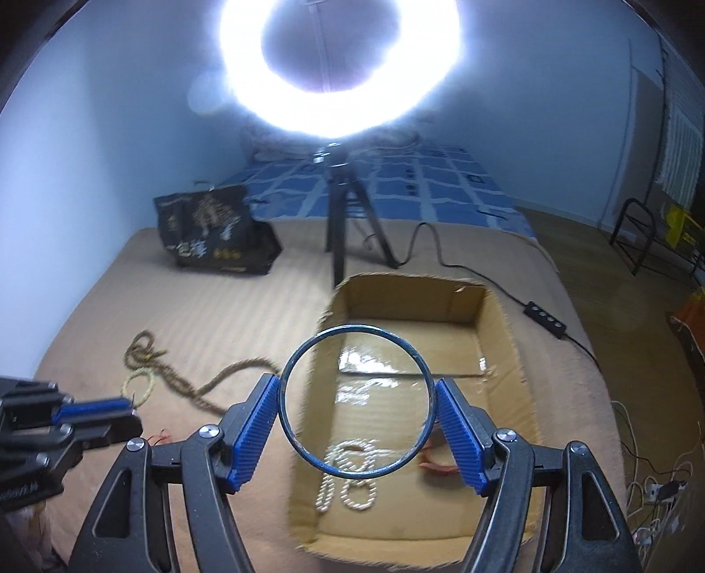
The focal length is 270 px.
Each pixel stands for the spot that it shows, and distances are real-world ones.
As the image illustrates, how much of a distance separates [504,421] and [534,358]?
11.8 centimetres

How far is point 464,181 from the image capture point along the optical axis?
0.797 metres

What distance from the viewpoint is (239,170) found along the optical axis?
1024mm

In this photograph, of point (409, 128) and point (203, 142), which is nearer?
point (203, 142)

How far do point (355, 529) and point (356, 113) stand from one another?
38.2 cm

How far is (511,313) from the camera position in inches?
12.91

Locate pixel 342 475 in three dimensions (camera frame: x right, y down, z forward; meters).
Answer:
(-0.004, 0.076, 0.091)

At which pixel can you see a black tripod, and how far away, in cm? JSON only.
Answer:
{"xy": [339, 213], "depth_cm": 32.5}

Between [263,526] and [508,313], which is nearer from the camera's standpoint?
[263,526]

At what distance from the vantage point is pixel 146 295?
39.0cm

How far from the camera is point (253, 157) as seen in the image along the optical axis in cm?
105.3

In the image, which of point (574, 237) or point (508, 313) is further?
point (574, 237)

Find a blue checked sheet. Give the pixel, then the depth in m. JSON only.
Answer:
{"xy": [423, 190], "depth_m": 0.710}

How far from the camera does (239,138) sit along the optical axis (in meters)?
0.974

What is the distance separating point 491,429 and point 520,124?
1.710m

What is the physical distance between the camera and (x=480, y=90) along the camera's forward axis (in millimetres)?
1072

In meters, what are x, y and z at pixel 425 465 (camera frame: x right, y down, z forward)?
(0.058, 0.139, 0.174)

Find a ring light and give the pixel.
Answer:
(339, 66)

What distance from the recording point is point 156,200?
0.383 metres

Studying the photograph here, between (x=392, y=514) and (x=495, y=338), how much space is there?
196mm
